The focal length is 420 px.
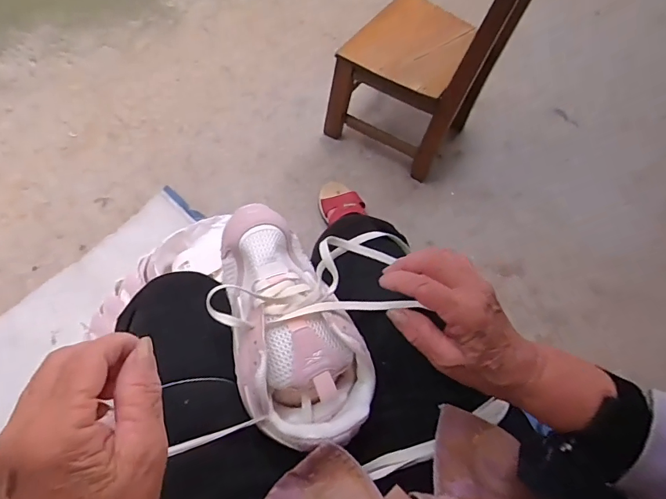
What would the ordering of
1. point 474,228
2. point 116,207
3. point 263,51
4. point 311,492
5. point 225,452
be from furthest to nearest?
point 263,51, point 474,228, point 116,207, point 225,452, point 311,492

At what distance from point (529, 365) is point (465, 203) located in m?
0.75

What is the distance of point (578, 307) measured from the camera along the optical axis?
1.00 metres

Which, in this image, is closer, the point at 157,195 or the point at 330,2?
the point at 157,195

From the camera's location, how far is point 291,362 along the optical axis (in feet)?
1.17

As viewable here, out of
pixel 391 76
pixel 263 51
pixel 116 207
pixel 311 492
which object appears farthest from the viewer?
pixel 263 51

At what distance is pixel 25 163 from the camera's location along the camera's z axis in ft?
3.00

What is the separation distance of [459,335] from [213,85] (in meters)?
1.01

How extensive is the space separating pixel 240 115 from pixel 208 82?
161mm

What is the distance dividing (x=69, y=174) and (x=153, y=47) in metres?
0.46

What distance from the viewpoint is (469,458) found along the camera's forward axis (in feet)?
1.19

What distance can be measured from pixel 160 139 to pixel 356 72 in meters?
0.50

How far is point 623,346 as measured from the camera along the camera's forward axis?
962mm

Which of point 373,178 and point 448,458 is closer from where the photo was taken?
point 448,458

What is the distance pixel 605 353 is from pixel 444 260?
0.85 metres

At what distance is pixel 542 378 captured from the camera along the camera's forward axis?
1.026ft

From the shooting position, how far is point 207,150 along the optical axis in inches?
38.91

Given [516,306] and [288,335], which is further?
[516,306]

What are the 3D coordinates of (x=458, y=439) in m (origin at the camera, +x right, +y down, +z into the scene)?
(0.103, 0.156, 0.367)

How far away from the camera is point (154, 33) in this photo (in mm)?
1132

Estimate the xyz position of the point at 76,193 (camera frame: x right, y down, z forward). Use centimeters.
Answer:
(-57.2, -12.6, 88.9)

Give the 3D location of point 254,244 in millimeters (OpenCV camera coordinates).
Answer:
(-75, -5, 394)

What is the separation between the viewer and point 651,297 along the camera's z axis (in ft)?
3.09
